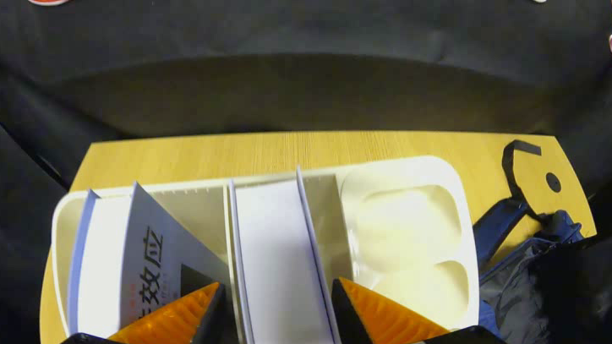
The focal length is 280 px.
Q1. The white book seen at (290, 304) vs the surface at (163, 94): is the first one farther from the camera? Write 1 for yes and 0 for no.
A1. 0

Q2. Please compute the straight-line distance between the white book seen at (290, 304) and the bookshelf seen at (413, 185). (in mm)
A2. 131 mm

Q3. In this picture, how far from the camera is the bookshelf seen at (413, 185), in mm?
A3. 182 mm

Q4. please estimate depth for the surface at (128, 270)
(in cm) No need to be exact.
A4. 9 cm

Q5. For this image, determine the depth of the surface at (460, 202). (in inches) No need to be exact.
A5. 7 in

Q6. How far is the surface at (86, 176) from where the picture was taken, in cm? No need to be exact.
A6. 37 cm

